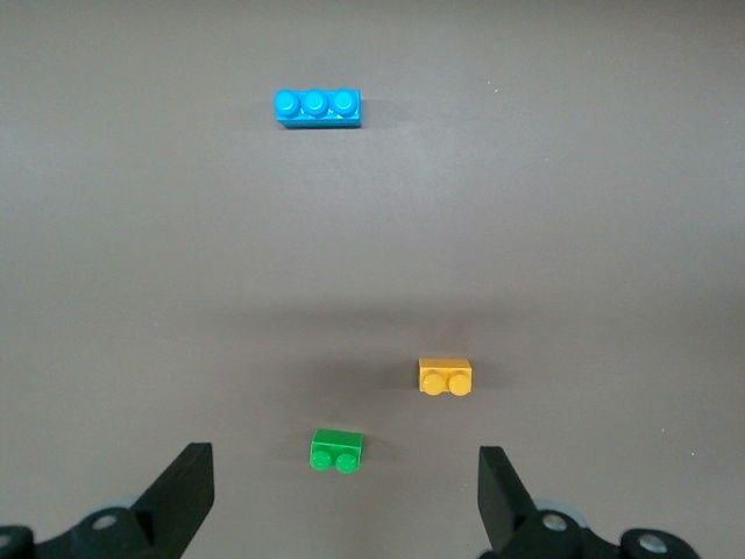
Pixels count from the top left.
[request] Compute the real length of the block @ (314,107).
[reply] 3.7 inches
